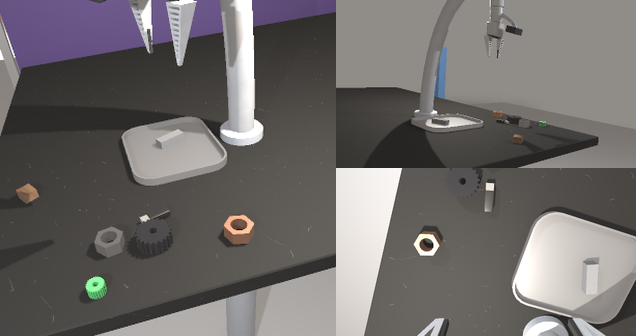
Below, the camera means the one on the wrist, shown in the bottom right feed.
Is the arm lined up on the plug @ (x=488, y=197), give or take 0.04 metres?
no

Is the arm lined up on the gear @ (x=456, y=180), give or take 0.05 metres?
no

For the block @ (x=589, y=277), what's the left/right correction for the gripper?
right by 17.4 centimetres

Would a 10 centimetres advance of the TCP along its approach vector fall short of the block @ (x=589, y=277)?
yes

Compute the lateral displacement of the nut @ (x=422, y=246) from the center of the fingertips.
left by 13.1 centimetres

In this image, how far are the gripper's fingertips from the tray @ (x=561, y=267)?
28.8 centimetres

